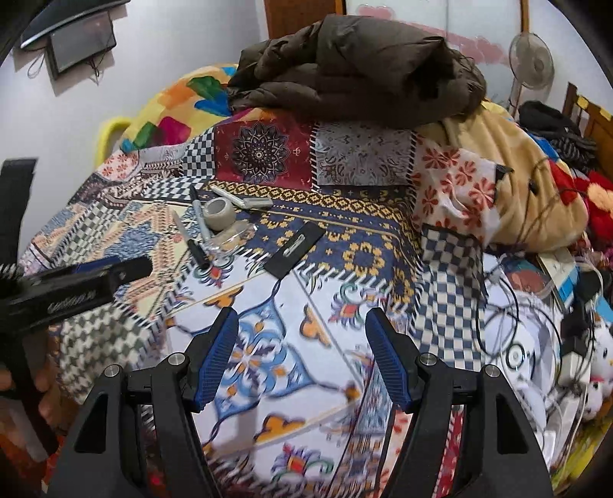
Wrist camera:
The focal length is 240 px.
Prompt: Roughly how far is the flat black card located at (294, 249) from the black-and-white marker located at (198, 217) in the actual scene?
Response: It comes to 13.5 centimeters.

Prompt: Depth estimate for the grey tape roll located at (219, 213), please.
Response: About 25.7 centimeters.

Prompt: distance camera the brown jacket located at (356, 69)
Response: The brown jacket located at (356, 69) sits about 22.0 centimeters away.

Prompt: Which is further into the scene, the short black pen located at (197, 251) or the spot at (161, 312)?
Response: The short black pen located at (197, 251) is further.

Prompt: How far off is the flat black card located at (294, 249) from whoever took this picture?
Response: Looks like 24.3 centimeters.

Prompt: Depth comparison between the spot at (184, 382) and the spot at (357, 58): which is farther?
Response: The farther one is the spot at (357, 58).

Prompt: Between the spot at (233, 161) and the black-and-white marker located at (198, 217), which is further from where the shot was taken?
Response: The spot at (233, 161) is the farther one.

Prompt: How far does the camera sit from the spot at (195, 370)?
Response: It's 7.0 centimeters away.

